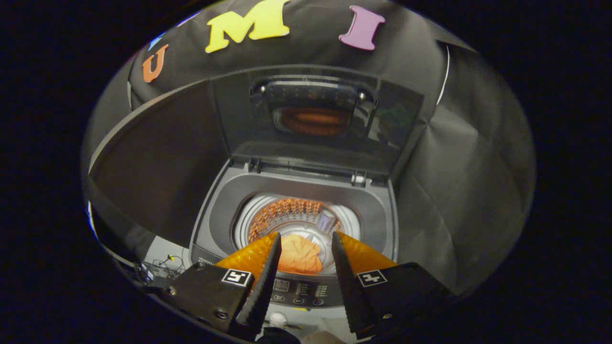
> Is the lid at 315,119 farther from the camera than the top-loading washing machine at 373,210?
no
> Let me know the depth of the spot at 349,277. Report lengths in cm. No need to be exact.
Close to 7 centimeters.
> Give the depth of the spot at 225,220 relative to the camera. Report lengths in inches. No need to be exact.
That's 11 inches.
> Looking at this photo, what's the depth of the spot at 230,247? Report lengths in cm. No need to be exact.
Depth: 23 centimeters.
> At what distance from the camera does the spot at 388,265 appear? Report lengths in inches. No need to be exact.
Estimated at 3 inches.
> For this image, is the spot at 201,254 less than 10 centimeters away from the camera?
no
